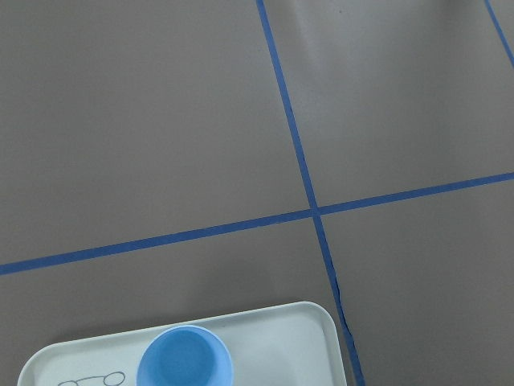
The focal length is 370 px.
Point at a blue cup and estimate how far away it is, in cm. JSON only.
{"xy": [186, 355], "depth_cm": 36.0}
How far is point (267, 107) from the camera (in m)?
0.475
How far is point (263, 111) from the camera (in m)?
0.472
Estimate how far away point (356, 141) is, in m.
0.488
